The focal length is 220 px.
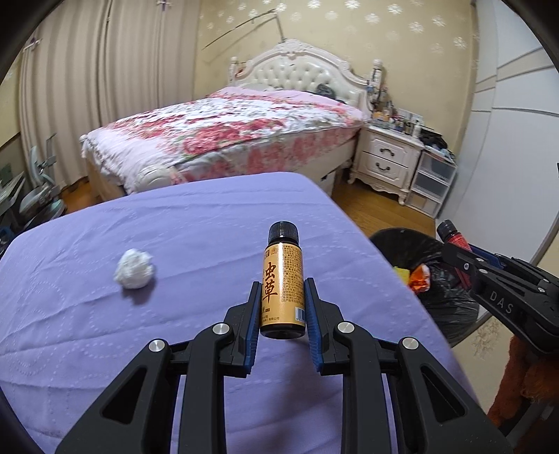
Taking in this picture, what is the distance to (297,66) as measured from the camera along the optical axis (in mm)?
1746

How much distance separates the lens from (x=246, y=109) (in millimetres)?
1100

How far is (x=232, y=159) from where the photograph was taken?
2.004 feet

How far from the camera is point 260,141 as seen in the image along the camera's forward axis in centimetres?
69.5

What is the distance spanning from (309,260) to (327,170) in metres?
1.222

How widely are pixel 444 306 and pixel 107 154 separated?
106.5cm

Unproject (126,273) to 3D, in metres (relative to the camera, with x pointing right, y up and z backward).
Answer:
(-0.147, -0.037, -0.160)

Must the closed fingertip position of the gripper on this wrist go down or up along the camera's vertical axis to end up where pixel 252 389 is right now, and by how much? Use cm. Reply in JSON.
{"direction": "down", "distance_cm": 8.0}

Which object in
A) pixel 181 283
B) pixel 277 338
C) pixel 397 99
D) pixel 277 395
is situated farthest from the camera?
pixel 397 99

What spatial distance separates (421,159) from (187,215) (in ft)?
5.743

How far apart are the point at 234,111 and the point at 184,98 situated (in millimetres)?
2190

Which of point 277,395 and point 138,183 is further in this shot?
point 138,183

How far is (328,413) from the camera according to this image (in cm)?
11.4

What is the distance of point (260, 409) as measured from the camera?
116 millimetres

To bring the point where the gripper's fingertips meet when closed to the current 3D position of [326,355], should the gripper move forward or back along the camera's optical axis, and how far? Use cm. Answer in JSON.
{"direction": "back", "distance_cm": 6.3}

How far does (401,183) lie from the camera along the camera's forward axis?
1540mm

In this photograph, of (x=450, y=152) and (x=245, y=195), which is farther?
(x=450, y=152)

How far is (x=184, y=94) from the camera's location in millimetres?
2333

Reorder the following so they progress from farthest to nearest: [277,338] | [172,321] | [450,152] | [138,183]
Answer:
[450,152]
[138,183]
[172,321]
[277,338]

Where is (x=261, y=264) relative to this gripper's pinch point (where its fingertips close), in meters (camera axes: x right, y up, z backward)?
(-0.022, 0.004, -0.094)

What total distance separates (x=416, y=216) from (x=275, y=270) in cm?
181.9

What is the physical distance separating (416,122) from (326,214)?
1.936 m

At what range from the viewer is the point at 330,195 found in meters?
1.533

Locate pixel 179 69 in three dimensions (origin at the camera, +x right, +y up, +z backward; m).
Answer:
(-1.406, 2.256, -2.017)

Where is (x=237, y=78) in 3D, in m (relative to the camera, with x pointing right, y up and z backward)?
(-0.586, 2.041, -2.200)

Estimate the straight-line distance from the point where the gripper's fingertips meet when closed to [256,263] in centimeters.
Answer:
9.9

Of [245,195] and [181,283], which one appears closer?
[181,283]
